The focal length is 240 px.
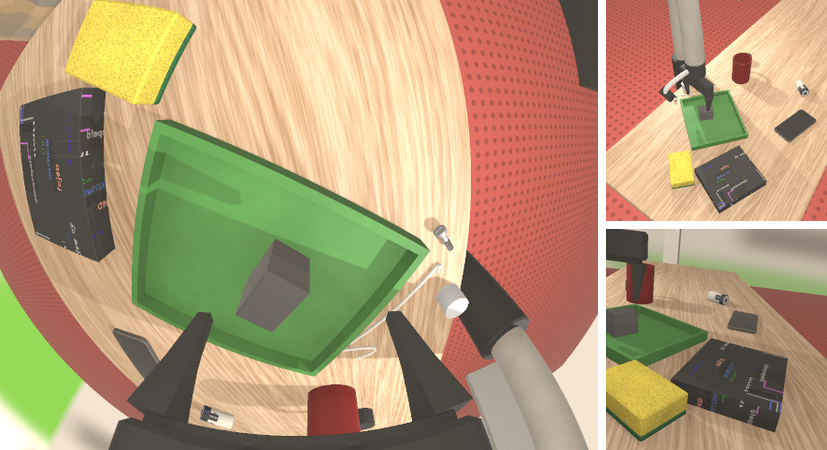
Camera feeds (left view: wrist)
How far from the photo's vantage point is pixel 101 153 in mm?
150

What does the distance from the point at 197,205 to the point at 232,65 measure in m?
0.105

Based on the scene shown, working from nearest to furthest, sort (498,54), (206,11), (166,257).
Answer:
(206,11) < (166,257) < (498,54)

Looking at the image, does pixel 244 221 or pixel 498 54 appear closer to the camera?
pixel 244 221

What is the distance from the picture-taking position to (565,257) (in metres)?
0.934

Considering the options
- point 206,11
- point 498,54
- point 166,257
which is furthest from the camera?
point 498,54

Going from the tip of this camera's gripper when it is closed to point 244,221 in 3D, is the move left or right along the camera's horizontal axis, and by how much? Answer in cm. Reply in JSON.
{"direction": "left", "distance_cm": 4.1}

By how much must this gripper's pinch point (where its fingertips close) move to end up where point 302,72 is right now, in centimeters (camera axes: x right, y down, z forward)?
(0.2, -14.8, 1.2)

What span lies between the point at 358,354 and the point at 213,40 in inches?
12.86

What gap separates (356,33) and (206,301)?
0.253 meters

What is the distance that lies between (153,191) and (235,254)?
8.3cm

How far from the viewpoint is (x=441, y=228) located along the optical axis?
0.165m

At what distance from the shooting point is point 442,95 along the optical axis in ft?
0.428

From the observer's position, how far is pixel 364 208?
6.63 inches

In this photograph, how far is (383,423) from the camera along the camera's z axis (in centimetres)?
35.9

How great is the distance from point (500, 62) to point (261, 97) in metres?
1.132

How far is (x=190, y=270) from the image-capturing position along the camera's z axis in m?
0.195

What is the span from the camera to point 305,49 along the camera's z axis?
12.5 centimetres

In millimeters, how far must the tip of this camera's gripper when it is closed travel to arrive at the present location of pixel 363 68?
159

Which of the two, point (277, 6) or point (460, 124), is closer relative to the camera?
point (277, 6)

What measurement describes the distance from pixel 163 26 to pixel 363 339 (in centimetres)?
31.8

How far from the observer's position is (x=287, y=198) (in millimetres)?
165

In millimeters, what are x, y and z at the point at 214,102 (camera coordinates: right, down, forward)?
(-58, -83, 141)

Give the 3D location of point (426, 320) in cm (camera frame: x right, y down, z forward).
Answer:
(13.8, 10.3, 21.7)

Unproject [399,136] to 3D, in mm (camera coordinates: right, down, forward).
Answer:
(69, -61, 146)
